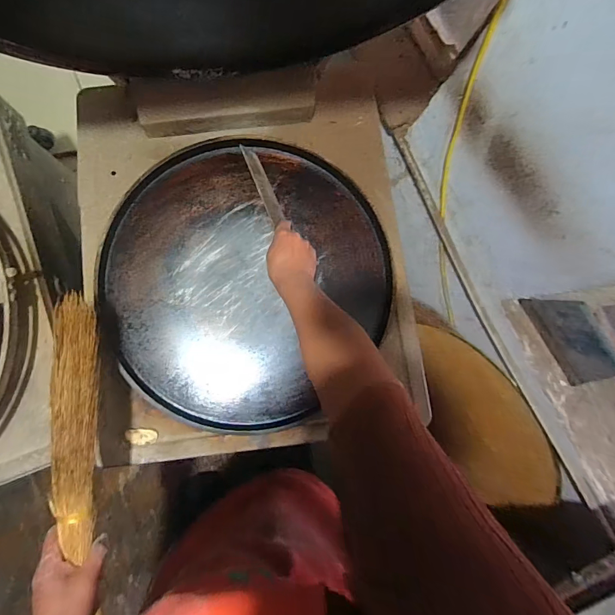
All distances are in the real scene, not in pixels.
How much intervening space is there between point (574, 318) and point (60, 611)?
0.925 meters

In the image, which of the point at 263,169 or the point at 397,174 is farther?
the point at 397,174

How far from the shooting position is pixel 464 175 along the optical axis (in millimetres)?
791

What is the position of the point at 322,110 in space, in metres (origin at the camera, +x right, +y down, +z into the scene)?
(0.028, -0.425, 0.795)

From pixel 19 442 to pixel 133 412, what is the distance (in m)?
0.203

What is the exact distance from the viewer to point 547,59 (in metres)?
0.530

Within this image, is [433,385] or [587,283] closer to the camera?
[587,283]

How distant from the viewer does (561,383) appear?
904 millimetres

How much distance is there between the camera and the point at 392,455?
13.94 inches

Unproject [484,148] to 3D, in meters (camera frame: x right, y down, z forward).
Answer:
(0.308, -0.288, 0.710)

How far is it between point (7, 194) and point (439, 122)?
866 mm

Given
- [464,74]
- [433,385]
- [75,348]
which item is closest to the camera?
[75,348]

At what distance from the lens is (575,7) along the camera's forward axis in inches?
18.36

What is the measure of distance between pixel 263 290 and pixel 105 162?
41.5 cm

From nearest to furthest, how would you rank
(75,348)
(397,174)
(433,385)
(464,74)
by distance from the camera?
(75,348)
(464,74)
(397,174)
(433,385)

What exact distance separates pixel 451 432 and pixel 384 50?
1.009 m

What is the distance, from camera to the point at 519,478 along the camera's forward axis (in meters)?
1.058

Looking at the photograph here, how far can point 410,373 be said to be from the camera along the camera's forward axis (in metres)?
0.769

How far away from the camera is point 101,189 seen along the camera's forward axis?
703 millimetres

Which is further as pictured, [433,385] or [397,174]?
[433,385]

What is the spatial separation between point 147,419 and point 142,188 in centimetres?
43.3

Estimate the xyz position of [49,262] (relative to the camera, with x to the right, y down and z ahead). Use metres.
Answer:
(-0.542, -0.095, 0.738)

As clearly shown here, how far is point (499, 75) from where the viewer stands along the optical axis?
0.604m
